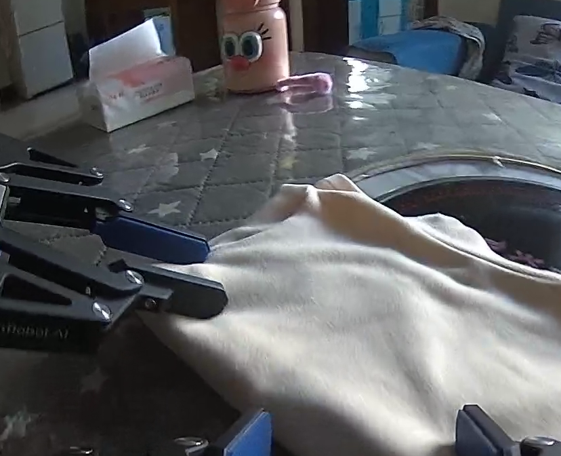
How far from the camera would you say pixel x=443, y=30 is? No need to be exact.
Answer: 65 in
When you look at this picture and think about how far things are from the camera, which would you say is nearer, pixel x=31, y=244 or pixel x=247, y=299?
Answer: pixel x=31, y=244
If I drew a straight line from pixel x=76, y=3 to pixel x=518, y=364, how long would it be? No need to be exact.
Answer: 205 in
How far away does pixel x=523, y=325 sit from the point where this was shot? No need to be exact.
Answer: 8 in
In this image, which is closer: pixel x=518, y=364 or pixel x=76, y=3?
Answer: pixel x=518, y=364
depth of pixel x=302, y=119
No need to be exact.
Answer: 20 in
